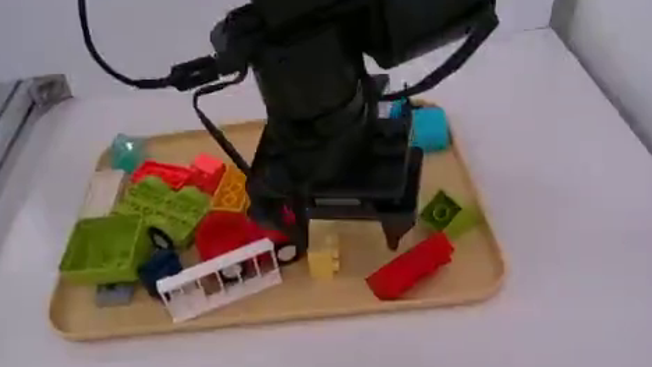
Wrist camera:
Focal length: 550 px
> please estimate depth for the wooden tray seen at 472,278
It's about 0.433 m away.
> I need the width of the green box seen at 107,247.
I'd estimate 0.074 m.
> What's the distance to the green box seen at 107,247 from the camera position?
That's 0.493 m.
